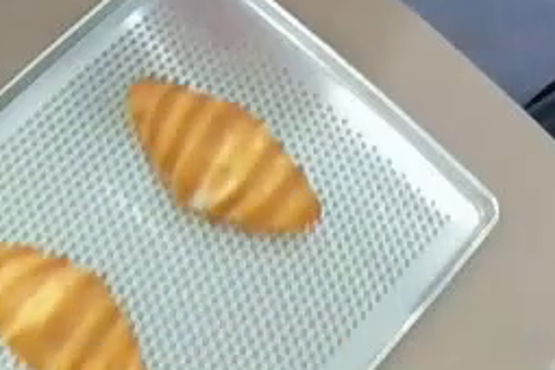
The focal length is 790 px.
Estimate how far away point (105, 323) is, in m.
0.46
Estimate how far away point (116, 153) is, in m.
0.52
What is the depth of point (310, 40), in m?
0.54
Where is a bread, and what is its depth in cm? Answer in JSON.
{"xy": [53, 307], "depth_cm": 44.9}
